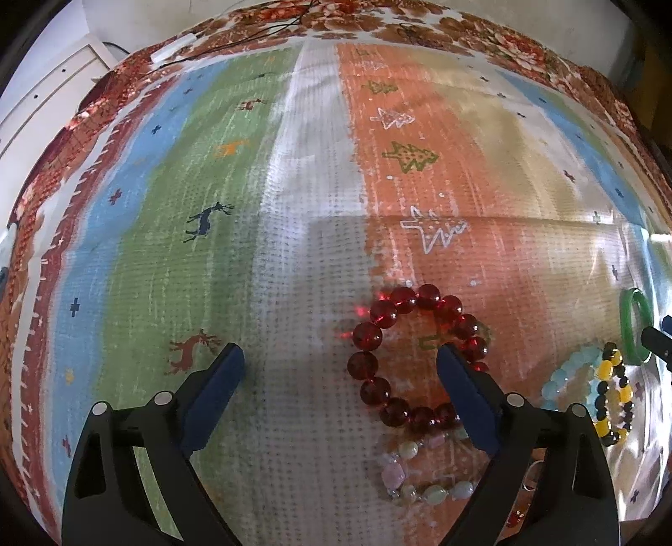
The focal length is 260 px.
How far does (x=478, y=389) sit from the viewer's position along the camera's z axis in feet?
0.24

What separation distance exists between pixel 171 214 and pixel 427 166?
0.629 feet

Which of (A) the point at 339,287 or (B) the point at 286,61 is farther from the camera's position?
(B) the point at 286,61

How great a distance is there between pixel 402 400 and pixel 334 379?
0.03 m

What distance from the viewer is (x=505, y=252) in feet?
0.46

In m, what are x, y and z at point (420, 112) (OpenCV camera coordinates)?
(0.079, -0.163, 0.209)

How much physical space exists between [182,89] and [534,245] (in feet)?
1.61

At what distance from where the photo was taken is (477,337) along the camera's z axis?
0.384 ft

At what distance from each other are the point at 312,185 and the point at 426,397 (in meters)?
0.14

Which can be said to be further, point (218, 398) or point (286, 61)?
point (286, 61)

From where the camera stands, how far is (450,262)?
138 millimetres

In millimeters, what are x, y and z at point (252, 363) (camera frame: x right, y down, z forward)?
(-42, 41, 113)

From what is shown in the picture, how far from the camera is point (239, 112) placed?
21.1 cm

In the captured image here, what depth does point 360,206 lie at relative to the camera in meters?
0.15

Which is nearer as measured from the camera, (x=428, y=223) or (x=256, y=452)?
(x=256, y=452)

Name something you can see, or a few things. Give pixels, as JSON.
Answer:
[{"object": "pastel bead bracelet", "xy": [399, 471]}, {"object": "bangle", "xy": [628, 318]}, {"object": "dark red bead bracelet", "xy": [380, 348]}, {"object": "white cabinet", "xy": [42, 105]}, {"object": "yellow-and-black bracelet", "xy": [605, 370]}, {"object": "blue bracelet", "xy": [563, 378]}]

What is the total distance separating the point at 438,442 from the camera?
0.320 ft

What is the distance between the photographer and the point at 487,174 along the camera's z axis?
0.17m
